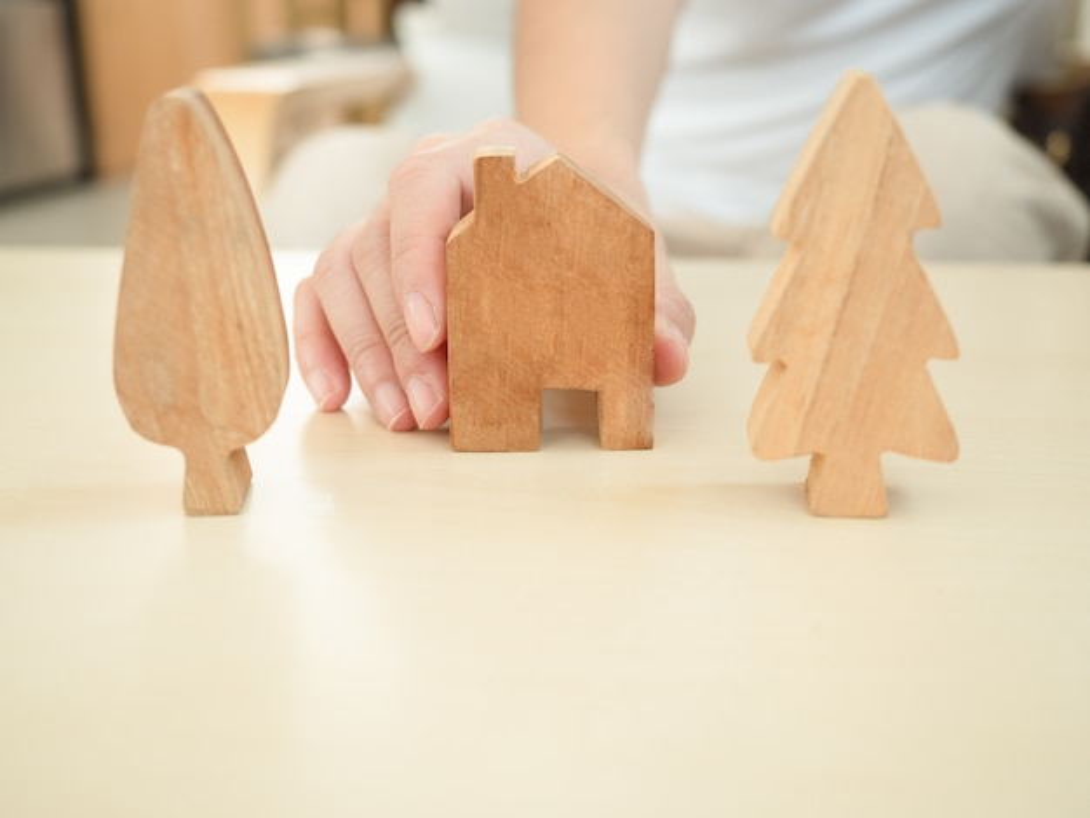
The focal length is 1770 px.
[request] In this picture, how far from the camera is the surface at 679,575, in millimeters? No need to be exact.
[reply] It's about 474 mm away.
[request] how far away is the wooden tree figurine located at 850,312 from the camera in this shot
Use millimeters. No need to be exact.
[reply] It's about 495 mm away.
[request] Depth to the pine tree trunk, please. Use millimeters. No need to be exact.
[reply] Estimated at 508 mm.
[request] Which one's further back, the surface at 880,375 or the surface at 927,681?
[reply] The surface at 880,375.
